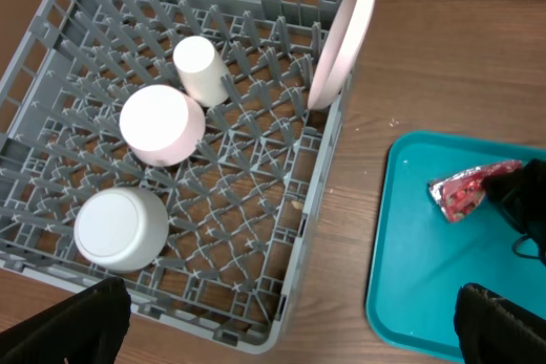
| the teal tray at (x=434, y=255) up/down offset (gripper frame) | Down by 0.237 meters. |
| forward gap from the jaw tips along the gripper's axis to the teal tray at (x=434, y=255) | 0.308 meters. |
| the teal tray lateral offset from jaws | Right by 0.196 meters. |
